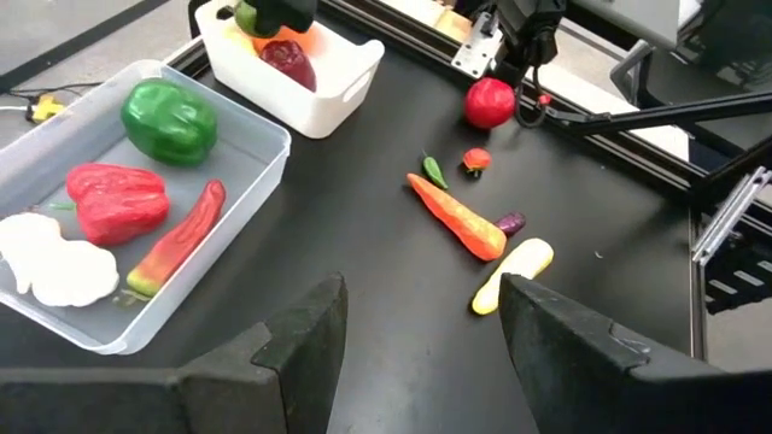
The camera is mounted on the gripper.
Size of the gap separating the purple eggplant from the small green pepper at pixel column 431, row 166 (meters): 0.08
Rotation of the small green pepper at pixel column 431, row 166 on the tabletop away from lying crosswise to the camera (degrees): 68
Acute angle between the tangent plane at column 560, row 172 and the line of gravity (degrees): 90
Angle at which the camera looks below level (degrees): 57
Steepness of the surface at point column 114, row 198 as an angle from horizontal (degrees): 22
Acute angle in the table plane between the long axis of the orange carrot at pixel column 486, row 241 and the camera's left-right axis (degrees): 43
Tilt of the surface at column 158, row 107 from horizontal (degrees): 12
